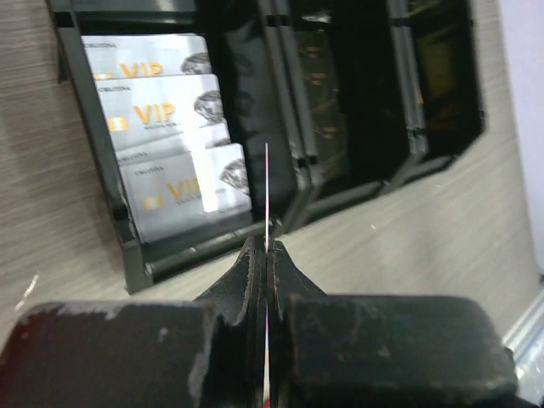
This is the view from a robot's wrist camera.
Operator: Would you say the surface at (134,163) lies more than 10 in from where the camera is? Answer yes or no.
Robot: no
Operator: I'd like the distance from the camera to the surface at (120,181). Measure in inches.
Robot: 6.3 in
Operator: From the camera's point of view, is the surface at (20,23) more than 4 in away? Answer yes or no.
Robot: yes
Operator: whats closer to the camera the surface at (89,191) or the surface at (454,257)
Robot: the surface at (89,191)
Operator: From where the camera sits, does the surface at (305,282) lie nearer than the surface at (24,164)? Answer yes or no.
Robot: yes
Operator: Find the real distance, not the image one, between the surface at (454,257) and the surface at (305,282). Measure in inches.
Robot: 17.1 in
